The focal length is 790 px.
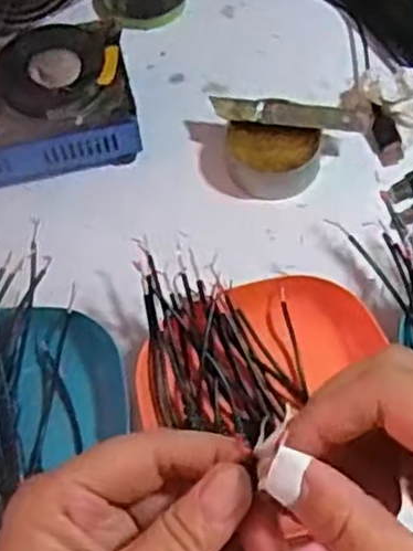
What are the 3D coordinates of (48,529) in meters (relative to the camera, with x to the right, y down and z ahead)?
(-0.049, 0.079, 0.246)

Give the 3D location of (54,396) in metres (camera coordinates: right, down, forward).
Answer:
(-0.086, 0.069, 0.452)

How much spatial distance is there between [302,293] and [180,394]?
9.0 centimetres

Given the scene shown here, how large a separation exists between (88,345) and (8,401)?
5.4 cm

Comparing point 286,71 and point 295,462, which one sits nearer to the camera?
point 295,462

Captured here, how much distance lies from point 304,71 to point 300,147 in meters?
0.091

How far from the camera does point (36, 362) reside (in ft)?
1.488

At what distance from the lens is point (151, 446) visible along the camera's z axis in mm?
258

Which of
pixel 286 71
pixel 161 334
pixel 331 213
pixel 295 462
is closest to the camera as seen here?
pixel 295 462

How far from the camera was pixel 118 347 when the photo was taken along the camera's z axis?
0.469 meters

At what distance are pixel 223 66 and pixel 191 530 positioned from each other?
41.1 cm

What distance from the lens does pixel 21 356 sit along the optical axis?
451mm

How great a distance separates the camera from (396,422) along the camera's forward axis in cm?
22.1

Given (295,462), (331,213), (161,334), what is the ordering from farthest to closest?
(331,213), (161,334), (295,462)

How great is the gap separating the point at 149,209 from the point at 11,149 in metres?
0.094

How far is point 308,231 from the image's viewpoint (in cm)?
50.2

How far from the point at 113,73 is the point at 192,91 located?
7.4cm

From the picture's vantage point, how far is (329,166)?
525 millimetres

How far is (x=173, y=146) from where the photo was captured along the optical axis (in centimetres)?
54.3

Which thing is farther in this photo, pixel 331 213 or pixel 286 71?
pixel 286 71

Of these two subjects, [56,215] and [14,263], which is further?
[56,215]

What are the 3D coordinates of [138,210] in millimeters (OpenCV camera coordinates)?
(-44, -43, 519)

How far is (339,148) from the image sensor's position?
1.736ft
